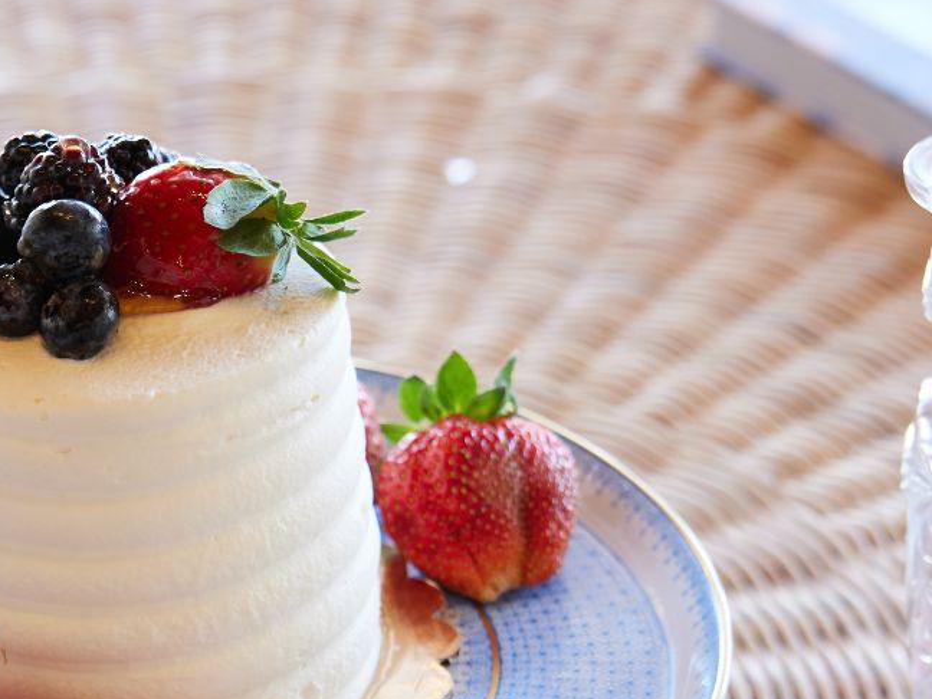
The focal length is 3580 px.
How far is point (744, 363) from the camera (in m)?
1.02
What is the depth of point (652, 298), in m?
1.05
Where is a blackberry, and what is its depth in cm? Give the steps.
Position in the image: (64, 181)
Edge pixels: (9, 196), (110, 170)
Apparent size = sqrt((110 - 9)**2 + (196 - 170)**2) = 104 px
True size ~ 2.1 cm
Distance = focal length * true size / apparent size = 3580 * 2.1 / 104 = 72.3 cm
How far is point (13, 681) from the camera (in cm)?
74.5
